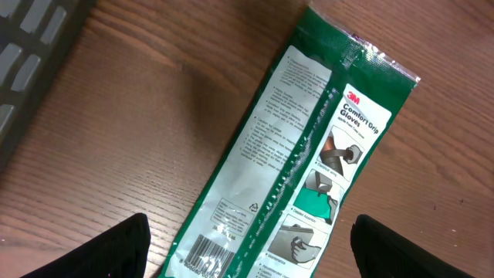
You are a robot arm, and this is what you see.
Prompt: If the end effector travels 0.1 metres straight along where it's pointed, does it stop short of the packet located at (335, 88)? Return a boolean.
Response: True

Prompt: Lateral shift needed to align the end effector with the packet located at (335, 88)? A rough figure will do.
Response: Right: 0.08 metres.

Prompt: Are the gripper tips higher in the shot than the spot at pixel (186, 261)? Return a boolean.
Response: True.

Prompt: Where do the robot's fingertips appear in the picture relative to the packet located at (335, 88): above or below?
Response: Below.

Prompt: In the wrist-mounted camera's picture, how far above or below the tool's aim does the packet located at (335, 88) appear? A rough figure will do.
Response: Up: 0.01 metres.

